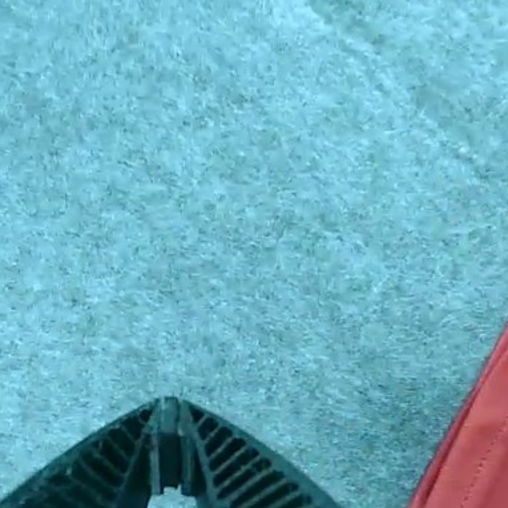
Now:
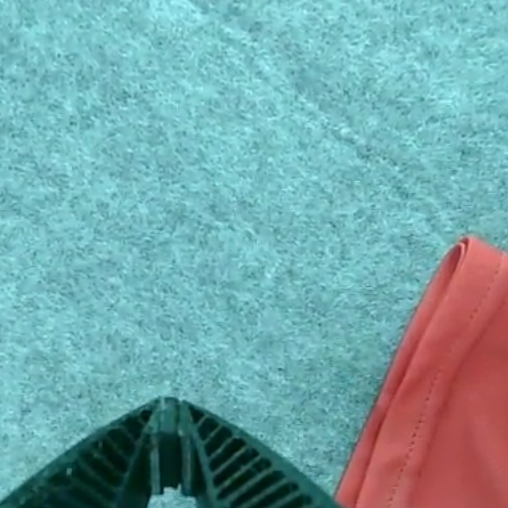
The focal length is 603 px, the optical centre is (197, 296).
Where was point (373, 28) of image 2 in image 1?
[499, 48]
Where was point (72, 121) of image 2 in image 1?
[185, 121]
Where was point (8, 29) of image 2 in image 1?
[128, 26]
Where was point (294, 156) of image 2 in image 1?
[410, 171]
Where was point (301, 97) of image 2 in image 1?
[420, 113]
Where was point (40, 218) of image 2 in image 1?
[145, 215]
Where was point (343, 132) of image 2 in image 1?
[462, 151]
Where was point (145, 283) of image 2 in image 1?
[247, 288]
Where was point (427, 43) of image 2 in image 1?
out of view
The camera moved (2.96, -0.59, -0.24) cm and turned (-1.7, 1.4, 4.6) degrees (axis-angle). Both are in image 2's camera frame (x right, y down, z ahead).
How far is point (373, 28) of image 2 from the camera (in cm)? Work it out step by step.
Same point in image 1: (499, 48)
Lens distortion: small
Corrected for the turn = (499, 48) rotated by (1.7, -1.4, -4.6) degrees = (463, 7)
Shift in x = 463 - 373 = 90 px
Pixels from centre = 463 - 197 = 266 px
Depth = (focal length * move right - pixels from centre * move ahead) / shift = (603 * 2.96 - 266 * (-0.24)) / 90 = (1784.88 - (-63.84)) / 90 = 1848.72 / 90 = 20.5 cm
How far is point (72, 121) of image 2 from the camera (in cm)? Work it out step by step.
Same point in image 1: (185, 121)
Lens distortion: small
Corrected for the turn = (185, 121) rotated by (1.7, -1.4, -4.6) degrees = (155, 103)
Shift in x = 155 - 72 = 83 px
Pixels from centre = 155 - 197 = -42 px
Depth = (focal length * move right - pixels from centre * move ahead) / shift = (603 * 2.96 - (-42) * (-0.24)) / 83 = (1784.88 - 10.08) / 83 = 1774.8 / 83 = 21.4 cm
